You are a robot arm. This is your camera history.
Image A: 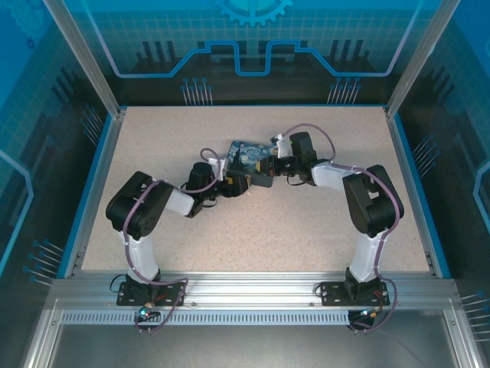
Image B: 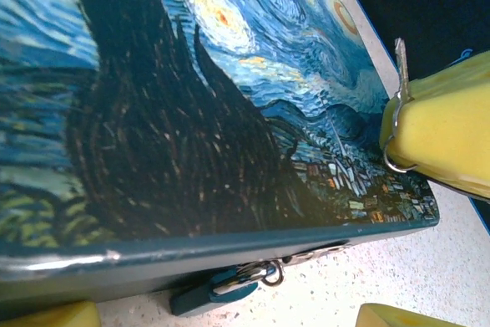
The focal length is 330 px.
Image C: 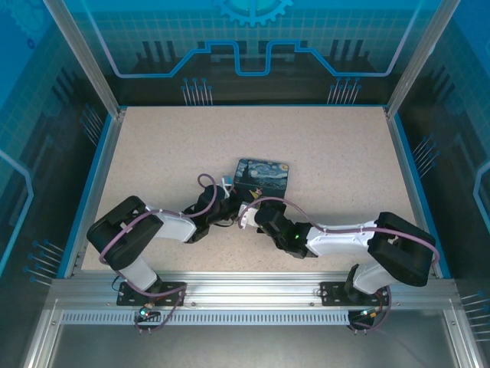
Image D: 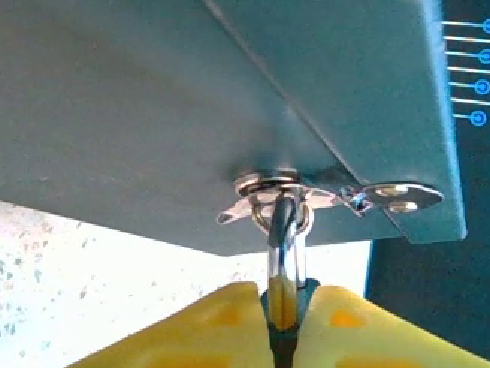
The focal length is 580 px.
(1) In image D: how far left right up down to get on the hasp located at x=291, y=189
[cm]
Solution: right: 0.1 cm and up: 1.7 cm
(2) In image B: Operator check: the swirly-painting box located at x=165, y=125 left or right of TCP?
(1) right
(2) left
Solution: (2)
